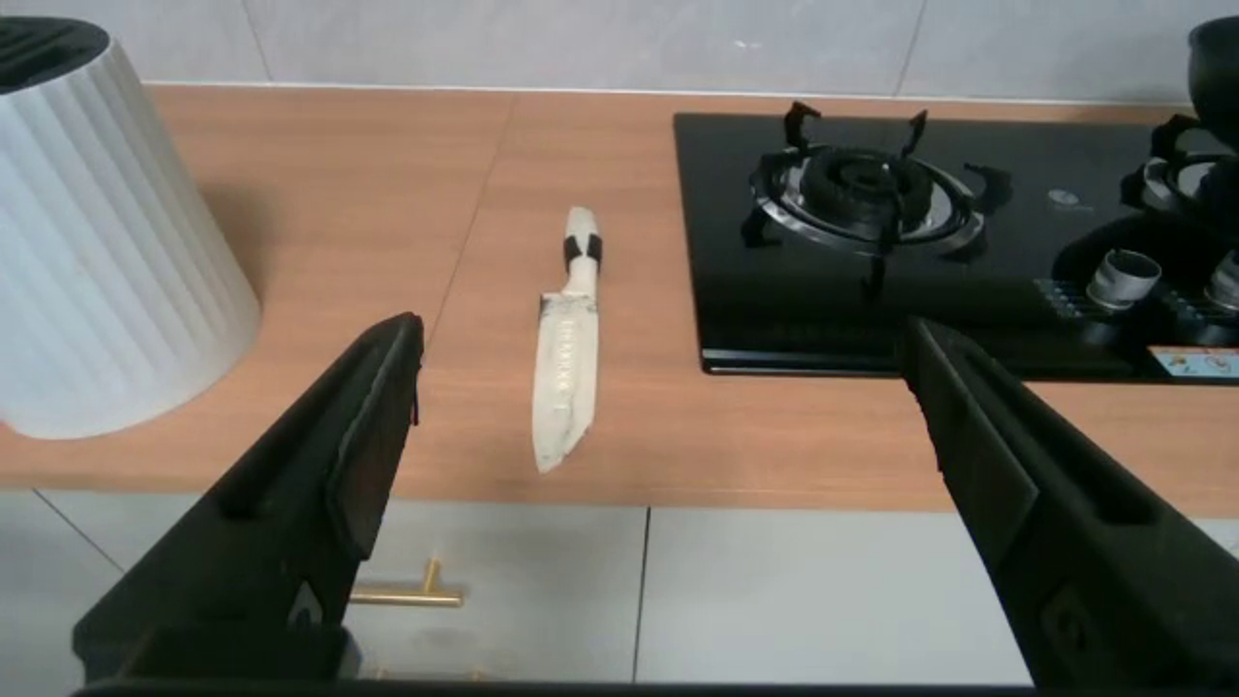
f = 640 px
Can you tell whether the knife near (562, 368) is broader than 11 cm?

no

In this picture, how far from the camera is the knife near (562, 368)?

about 441 mm

